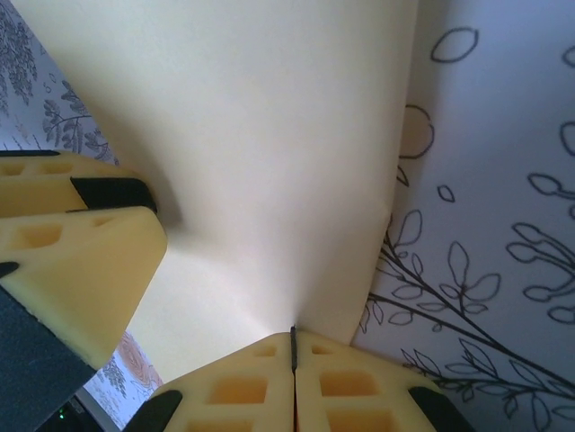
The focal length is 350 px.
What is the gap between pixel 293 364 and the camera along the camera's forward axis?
72 mm

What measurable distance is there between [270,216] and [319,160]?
0.021 meters

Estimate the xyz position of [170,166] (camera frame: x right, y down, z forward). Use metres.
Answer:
(-0.035, -0.014, 0.104)

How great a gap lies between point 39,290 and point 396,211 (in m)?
0.073

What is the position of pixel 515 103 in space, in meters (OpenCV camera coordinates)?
(0.030, -0.015, 0.047)

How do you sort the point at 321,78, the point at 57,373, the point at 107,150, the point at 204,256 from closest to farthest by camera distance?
the point at 321,78 < the point at 57,373 < the point at 204,256 < the point at 107,150

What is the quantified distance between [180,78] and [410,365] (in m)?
0.084

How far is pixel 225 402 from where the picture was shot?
2.70 inches

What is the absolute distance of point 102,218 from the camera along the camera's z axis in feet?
0.301

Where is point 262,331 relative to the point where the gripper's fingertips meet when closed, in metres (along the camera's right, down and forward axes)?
(-0.009, -0.001, 0.010)

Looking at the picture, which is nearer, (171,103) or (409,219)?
(409,219)

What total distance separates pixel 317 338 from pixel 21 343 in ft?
0.214

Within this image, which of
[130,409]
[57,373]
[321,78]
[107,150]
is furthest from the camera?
[130,409]

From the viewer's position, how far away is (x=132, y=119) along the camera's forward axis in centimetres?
10.6

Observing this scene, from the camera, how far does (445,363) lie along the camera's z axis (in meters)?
0.067

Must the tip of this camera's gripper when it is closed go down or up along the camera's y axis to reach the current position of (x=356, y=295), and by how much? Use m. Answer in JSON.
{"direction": "up", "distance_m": 0.019}

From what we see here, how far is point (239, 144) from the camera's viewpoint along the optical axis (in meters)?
0.082

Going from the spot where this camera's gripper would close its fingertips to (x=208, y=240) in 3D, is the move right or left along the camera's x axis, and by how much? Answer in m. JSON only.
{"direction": "left", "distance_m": 0.026}

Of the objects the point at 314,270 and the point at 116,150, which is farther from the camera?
the point at 116,150

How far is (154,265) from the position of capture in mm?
102

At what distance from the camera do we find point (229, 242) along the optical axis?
0.098 m

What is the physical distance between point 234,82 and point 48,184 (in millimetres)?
70

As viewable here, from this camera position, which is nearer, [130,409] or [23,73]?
[23,73]

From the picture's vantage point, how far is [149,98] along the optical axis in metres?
0.097

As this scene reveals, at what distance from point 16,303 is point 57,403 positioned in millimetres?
33

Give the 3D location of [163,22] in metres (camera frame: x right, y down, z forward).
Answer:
(-0.030, -0.046, 0.083)

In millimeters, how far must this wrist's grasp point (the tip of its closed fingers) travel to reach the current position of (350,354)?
22
